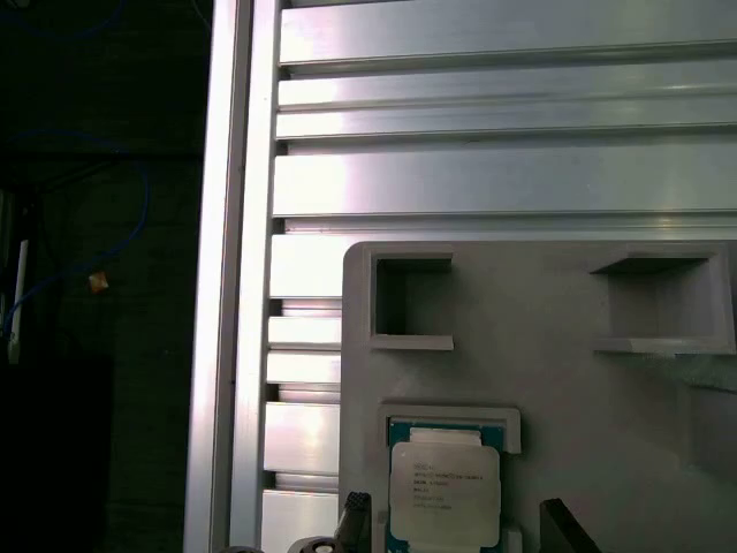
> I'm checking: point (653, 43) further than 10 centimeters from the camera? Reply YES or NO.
YES
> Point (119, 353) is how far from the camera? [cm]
111.9
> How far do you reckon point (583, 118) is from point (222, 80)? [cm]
18.1
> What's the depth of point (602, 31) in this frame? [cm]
21.4
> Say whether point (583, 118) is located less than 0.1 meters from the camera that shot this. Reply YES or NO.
NO
